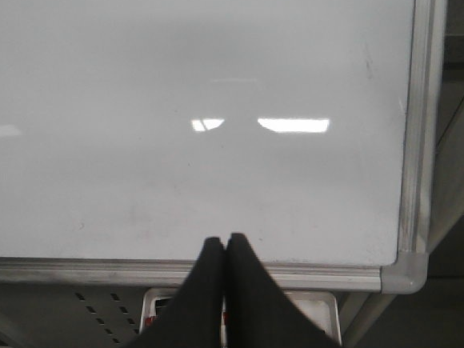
Lining up with the whiteboard at (x=155, y=114) — what's the left/right and up/down move for the gripper?
48 mm left, then 6 mm up
how far till the fingertips are even with the whiteboard at (x=155, y=114)
161 mm
